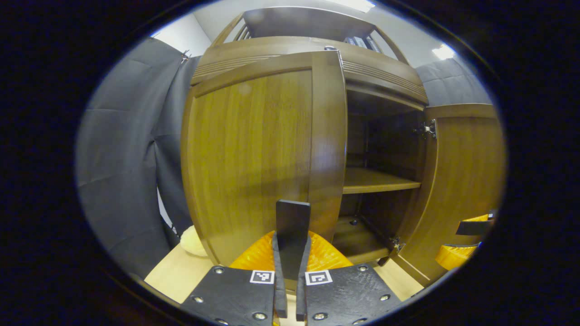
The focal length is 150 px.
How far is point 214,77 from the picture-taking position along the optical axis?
0.186 meters

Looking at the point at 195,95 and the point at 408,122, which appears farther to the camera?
the point at 408,122

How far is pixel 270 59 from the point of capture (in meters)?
0.158

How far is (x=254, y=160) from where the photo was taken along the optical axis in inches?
7.57

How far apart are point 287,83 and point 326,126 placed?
0.275 feet

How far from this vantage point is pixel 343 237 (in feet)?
1.580

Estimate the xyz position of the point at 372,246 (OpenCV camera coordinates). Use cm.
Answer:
(30.8, 34.3, 39.3)

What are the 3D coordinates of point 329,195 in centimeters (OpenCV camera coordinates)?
(4.8, 4.2, 16.6)

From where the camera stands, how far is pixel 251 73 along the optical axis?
17.0 centimetres

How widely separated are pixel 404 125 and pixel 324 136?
380 mm

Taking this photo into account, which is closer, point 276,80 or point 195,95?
point 276,80

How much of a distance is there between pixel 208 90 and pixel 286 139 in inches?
7.06

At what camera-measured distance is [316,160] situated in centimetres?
16.4

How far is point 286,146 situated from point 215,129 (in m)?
0.123

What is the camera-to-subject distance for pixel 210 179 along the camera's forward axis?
0.222 meters

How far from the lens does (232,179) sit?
0.208 m

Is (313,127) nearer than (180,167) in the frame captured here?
Yes
